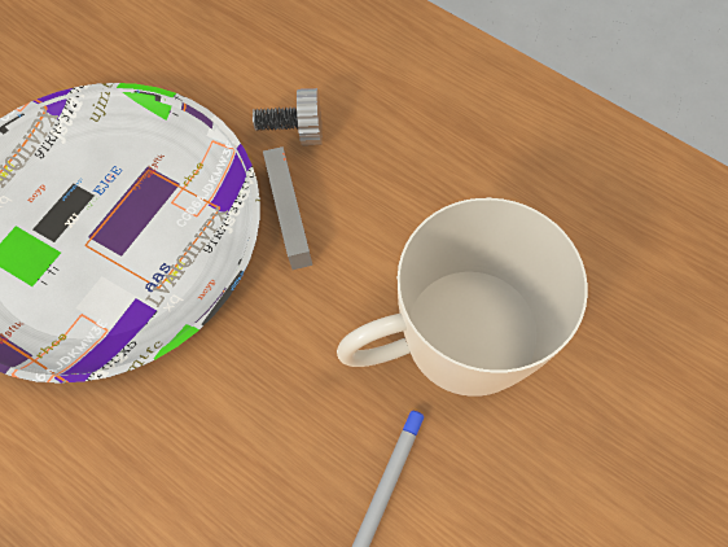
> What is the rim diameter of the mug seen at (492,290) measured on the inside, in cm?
About 9.7 cm.
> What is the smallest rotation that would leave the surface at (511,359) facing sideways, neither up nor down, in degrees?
About 90°.
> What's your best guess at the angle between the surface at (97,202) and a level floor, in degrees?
About 0°.
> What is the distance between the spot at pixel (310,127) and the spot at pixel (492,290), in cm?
About 16.7 cm.
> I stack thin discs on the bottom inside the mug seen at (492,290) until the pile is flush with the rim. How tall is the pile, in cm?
About 8.1 cm.
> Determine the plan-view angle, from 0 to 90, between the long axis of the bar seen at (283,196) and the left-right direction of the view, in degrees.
About 76°.
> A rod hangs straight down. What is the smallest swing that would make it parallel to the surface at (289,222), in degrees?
About 90°.
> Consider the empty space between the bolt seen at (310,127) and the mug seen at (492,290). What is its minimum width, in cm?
About 12.4 cm.
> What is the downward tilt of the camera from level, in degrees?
About 66°.
